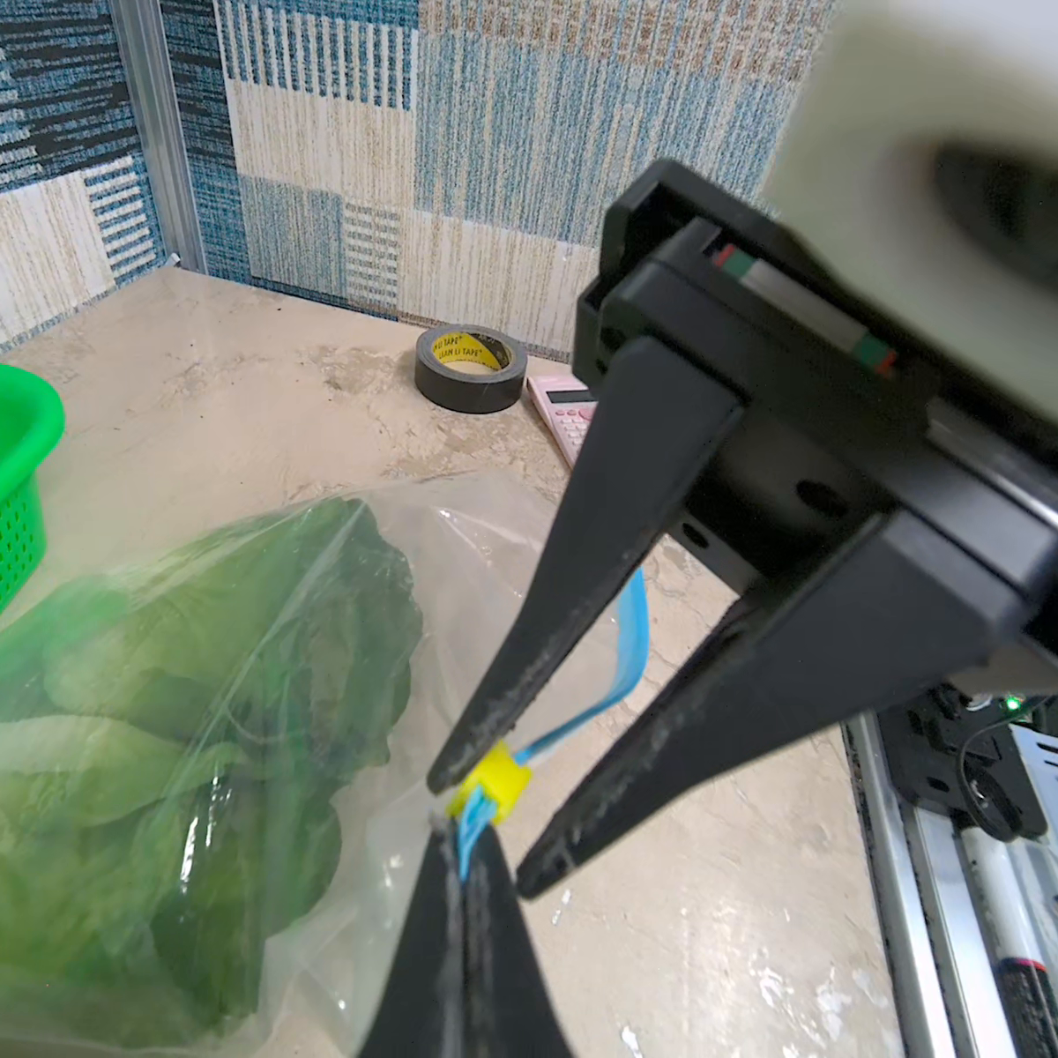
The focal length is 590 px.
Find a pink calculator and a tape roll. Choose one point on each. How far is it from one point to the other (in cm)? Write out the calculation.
Pink calculator: pixel (561, 398), depth: about 55.5 cm
Tape roll: pixel (461, 346), depth: about 58.9 cm
Difference in the image plane: about 10.8 cm
Depth difference = 58.9 - 55.5 = 3.4 cm
Distance = sqrt(difference in the image plane^2 + depth difference^2) = sqrt(10.8^2 + 3.4^2) = 11.3 cm
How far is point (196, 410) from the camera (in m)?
0.502
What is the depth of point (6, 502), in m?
0.305
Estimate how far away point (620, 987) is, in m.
0.246
